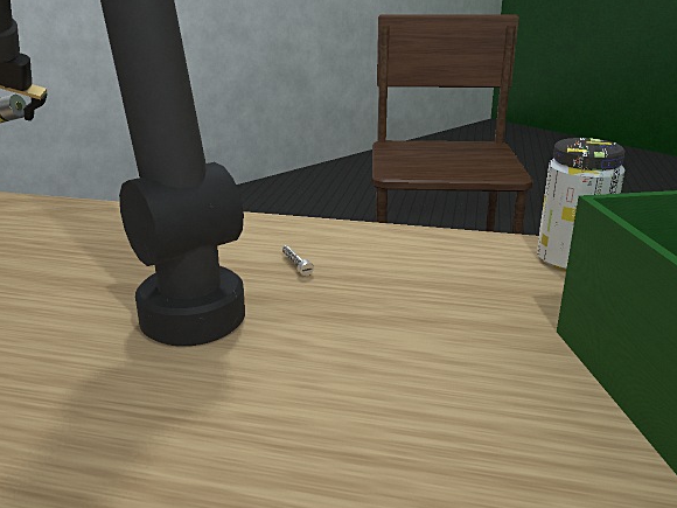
spatial distance the spot at <250, 215> to the bolt located at <302, 266> - 18.1cm.
the spot at <368, 311> distance from the jar located at <571, 180> - 22.6cm.
the battery located at <0, 110> vs the bolt located at <302, 266> nearer camera - The bolt.
the spot at <22, 72> compared to the jar located at <571, 180>, nearer - The jar located at <571, 180>.
farther target (the spot at <393, 472>, the spot at <250, 215>) - The spot at <250, 215>.
the spot at <616, 356> compared to the spot at <32, 345>, nearer - The spot at <616, 356>.
the spot at <608, 283> camera distance - 45.2cm.
